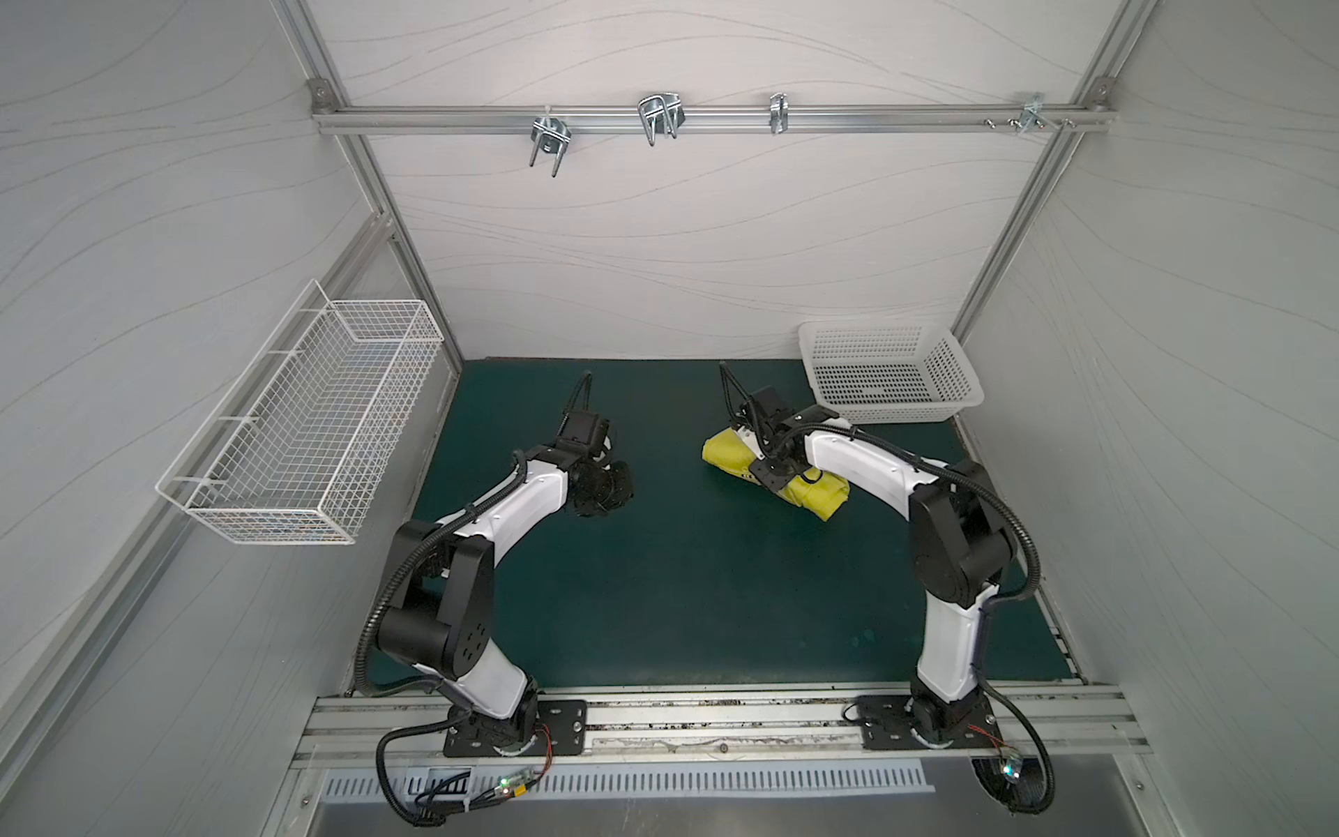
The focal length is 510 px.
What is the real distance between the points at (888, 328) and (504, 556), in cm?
99.8
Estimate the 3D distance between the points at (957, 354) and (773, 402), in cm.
59.3
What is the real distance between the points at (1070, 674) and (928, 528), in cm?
55.7
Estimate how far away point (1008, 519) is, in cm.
46.7
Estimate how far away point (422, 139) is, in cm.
85.4
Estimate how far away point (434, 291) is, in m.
1.090
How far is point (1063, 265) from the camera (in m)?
0.894
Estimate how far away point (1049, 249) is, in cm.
92.2
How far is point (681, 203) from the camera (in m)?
0.956
